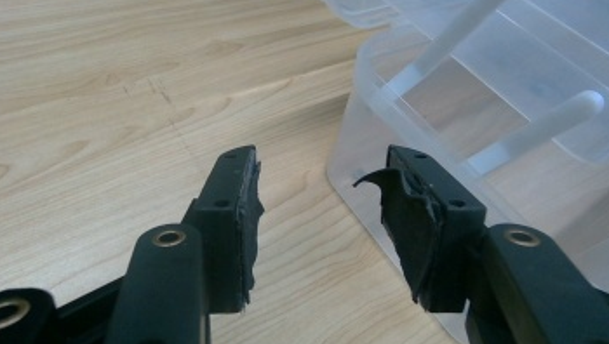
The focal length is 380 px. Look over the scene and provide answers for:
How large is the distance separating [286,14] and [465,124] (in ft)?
0.72

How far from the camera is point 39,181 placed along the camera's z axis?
24.4cm

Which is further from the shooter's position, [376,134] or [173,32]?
[173,32]

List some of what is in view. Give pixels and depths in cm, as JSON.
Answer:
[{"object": "bench", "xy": [100, 106], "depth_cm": 29.2}]

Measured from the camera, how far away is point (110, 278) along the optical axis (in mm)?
216

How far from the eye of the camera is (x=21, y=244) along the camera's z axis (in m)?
0.22

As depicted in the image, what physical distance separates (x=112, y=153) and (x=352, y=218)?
0.588 feet

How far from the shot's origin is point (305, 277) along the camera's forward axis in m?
0.24

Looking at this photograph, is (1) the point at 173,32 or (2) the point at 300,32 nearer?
(1) the point at 173,32

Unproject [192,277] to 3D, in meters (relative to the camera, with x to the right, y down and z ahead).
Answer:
(-0.019, 0.018, 0.063)

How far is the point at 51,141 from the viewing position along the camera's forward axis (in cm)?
26.5

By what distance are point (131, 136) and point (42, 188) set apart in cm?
6.8

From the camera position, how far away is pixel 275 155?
29.5cm

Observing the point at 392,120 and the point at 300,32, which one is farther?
the point at 300,32

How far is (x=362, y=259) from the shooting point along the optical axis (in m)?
0.25

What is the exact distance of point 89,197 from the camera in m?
0.24

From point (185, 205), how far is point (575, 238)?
0.983 feet

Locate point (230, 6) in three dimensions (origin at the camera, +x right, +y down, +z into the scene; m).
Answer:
(-0.079, -0.177, 0.406)
